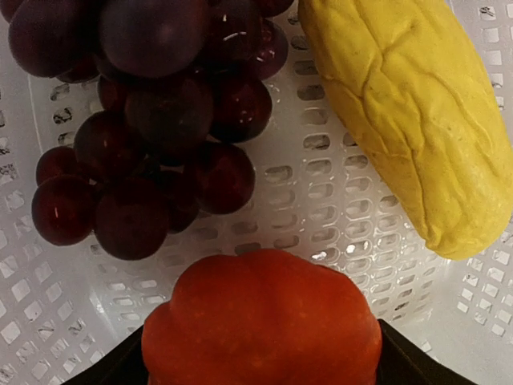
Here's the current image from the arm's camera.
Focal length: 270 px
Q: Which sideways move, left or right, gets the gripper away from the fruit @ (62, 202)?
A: right
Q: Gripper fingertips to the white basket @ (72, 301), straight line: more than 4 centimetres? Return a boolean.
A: true
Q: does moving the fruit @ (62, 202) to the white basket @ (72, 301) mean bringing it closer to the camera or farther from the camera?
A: farther
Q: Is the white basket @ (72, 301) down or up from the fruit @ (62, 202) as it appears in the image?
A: down
